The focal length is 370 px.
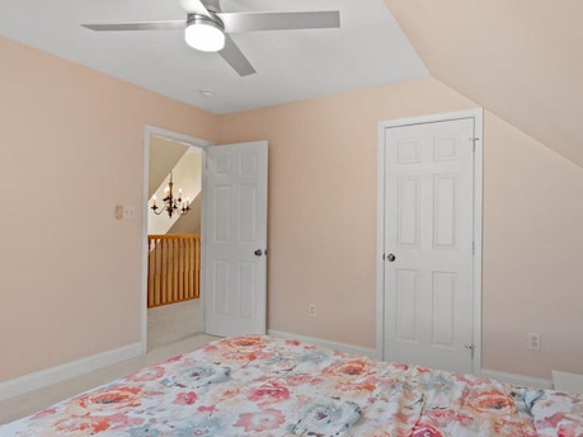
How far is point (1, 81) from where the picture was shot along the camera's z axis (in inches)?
105

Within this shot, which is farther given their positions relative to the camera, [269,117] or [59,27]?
[269,117]

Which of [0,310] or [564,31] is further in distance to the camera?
[0,310]

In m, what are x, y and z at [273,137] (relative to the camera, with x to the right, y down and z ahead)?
(-0.18, -0.85, 3.90)

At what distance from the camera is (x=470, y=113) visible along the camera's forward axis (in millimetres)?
2846

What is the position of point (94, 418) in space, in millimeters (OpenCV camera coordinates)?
(-649, 664, 1256)

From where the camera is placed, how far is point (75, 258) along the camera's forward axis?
3.08 metres

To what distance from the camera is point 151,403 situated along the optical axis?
4.52 feet

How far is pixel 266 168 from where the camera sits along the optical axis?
3815 millimetres

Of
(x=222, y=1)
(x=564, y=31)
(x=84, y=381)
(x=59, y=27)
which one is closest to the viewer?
(x=564, y=31)

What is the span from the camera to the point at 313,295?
3625 millimetres

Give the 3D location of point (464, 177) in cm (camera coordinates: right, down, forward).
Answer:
(139, -33, 289)

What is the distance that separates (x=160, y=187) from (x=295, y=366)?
6.08 metres

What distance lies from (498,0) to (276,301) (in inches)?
129

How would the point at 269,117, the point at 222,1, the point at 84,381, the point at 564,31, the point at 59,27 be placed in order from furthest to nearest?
the point at 269,117
the point at 84,381
the point at 59,27
the point at 222,1
the point at 564,31

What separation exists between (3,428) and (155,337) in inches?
118

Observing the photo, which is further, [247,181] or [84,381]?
[247,181]

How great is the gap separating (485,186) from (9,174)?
3.51 meters

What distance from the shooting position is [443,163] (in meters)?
2.98

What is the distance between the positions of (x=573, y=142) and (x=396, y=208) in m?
1.43

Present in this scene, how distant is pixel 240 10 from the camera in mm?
2160

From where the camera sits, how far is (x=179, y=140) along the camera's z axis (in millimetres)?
3916

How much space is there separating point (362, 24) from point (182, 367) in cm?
217
